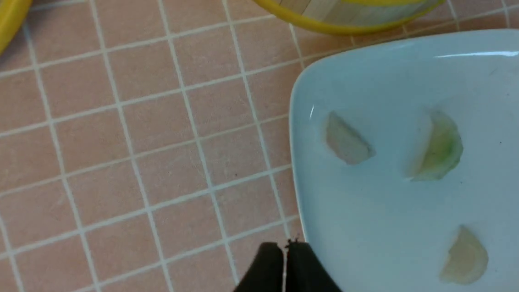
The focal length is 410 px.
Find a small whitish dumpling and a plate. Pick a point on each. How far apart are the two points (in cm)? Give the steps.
Small whitish dumpling: pixel (349, 146), depth ≈ 33.0 cm
Plate: pixel (382, 220), depth ≈ 33.7 cm
Gap across the image ≈ 6.6 cm
Depth gap = 33.7 - 33.0 = 0.7 cm
Distance = √(gap across the image² + depth gap²) = √(6.6² + 0.7²) = 6.6 cm
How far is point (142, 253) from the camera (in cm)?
30.3
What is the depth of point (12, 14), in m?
0.260
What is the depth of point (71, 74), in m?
0.300
